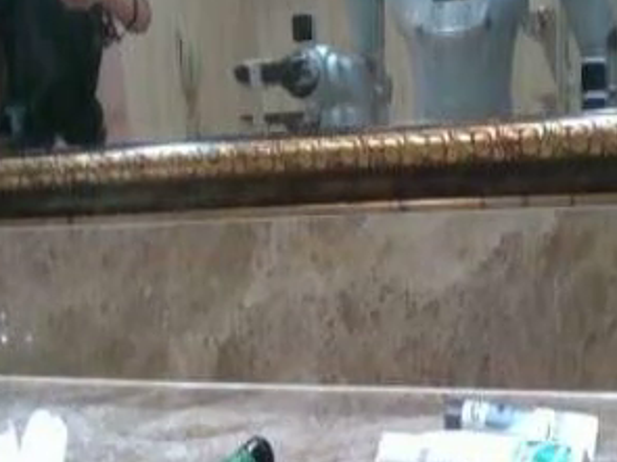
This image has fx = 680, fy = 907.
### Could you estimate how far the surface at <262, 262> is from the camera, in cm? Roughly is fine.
65

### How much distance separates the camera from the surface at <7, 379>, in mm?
779

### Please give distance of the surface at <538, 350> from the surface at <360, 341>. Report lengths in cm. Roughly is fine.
16

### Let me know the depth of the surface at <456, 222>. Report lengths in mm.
577

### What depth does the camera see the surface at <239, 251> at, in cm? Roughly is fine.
66

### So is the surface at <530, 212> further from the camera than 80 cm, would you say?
No

